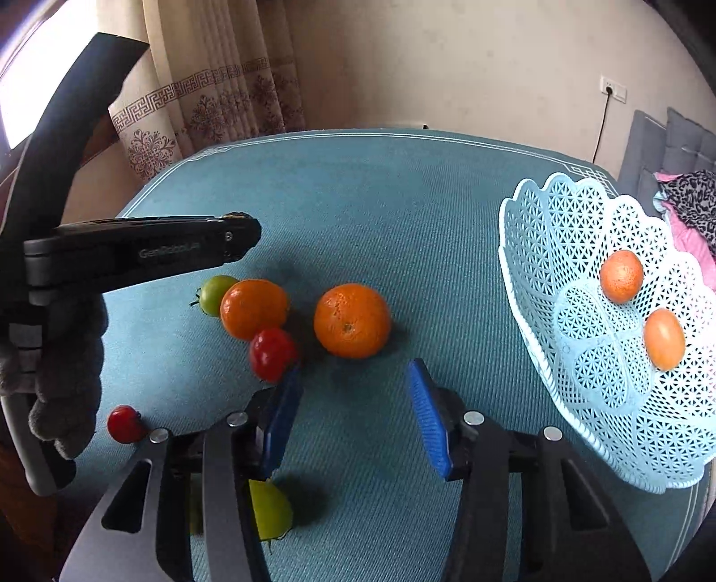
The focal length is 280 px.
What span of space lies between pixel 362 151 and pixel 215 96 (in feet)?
1.713

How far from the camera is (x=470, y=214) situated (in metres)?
0.217

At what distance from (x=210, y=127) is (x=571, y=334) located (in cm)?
80.9

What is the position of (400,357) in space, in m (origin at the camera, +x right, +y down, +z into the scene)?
(0.025, 0.034, 0.146)

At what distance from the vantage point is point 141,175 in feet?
1.516

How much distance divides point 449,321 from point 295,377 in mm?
97

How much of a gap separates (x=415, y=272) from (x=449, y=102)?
1223 millimetres

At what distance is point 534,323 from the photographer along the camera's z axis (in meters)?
0.127

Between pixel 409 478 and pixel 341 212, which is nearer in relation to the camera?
pixel 409 478

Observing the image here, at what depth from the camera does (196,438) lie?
0.067 m

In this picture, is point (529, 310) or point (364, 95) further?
point (364, 95)

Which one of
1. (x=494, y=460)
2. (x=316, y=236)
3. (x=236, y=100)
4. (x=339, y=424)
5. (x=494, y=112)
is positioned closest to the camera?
(x=494, y=460)

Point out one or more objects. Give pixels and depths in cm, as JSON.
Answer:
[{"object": "yellow-green fruit", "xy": [270, 511], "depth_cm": 8.3}, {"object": "light blue lattice basket", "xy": [559, 251], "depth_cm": 15.7}, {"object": "orange", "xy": [352, 320], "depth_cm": 12.8}, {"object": "green tomato", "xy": [217, 293], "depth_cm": 16.1}]

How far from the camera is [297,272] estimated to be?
7.58 inches

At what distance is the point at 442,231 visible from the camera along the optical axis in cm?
20.5

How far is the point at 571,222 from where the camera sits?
0.508ft

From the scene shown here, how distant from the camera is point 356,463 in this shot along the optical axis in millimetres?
113

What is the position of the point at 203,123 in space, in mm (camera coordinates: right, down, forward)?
(-397, -452, 535)
